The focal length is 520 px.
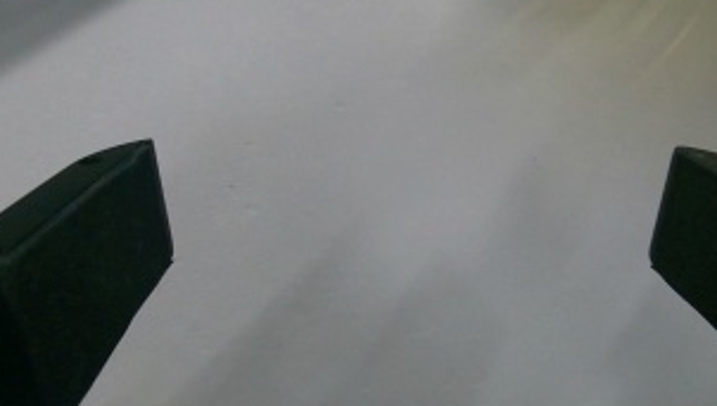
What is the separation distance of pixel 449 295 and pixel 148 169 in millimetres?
79

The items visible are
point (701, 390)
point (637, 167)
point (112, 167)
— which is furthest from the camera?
point (637, 167)

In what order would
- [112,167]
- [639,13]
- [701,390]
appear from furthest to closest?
[639,13] → [701,390] → [112,167]

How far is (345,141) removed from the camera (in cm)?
15.4

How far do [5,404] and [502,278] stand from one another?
105mm

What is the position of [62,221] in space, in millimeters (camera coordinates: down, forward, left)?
(2, 68, 38)

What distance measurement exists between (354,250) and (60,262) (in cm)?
8.0

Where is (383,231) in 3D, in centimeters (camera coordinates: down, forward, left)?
(0.8, 14.0, -0.7)

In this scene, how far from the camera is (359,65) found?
0.17m

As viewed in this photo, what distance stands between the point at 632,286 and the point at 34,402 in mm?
127

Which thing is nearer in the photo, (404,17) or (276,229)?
(276,229)

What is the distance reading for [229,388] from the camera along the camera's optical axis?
0.12m

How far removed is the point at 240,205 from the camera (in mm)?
146

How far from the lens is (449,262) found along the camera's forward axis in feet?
0.44

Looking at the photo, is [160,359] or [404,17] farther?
[404,17]

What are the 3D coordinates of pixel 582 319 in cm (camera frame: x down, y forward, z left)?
(2.9, 12.7, -5.5)

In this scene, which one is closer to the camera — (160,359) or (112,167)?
(112,167)

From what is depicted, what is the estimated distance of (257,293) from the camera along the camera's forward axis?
13.4 cm

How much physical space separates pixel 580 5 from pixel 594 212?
0.267ft

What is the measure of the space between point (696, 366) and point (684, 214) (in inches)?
2.31

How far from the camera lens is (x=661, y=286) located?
0.425 ft

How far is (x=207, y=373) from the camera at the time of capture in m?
0.13

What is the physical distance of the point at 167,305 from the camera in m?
0.13
